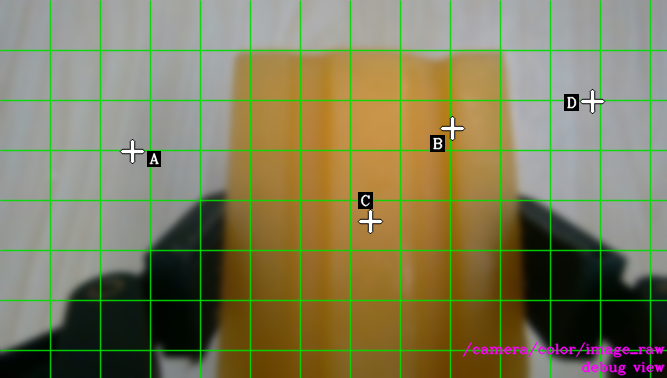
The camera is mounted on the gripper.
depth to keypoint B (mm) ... 79
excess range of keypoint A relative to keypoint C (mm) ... 102
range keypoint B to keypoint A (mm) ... 164
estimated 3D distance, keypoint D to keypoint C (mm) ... 170
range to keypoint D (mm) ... 175
